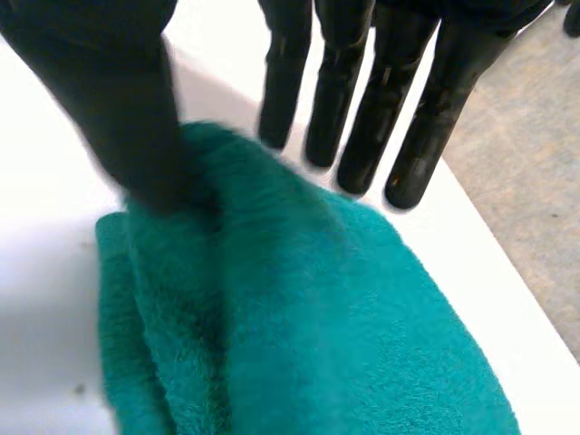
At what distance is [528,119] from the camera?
67.9cm

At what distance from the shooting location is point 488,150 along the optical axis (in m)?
0.724

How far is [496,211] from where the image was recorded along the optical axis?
2.240 feet

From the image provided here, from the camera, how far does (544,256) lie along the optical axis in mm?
604

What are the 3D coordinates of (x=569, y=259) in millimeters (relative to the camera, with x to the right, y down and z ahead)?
(461, 74, 576)

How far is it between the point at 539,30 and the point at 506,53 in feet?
0.212

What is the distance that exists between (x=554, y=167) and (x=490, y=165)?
0.356 ft

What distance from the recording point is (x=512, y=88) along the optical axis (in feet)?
2.356

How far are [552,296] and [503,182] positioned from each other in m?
0.224

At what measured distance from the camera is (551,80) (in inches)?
26.22

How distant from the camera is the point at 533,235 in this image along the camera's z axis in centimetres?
62.5

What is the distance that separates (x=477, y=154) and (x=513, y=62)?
20.1cm

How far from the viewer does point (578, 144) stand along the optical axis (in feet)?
1.991

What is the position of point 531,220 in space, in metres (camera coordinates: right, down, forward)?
(0.438, 0.011, 0.633)

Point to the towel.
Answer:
(317,317)
